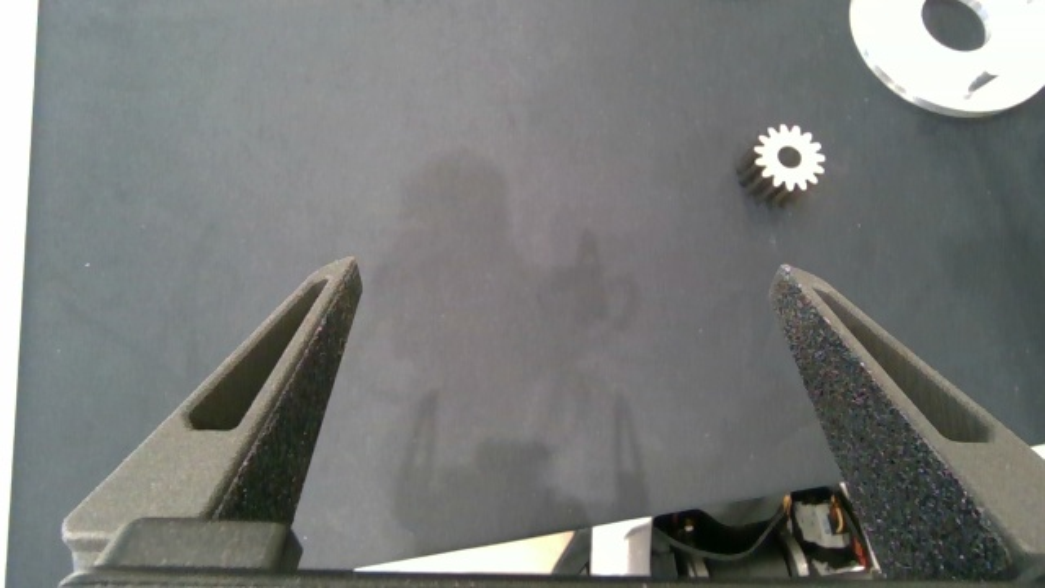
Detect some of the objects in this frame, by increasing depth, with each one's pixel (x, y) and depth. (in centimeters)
small metal gear: [784, 162], 32.2 cm
silver metal ring: [890, 36], 35.5 cm

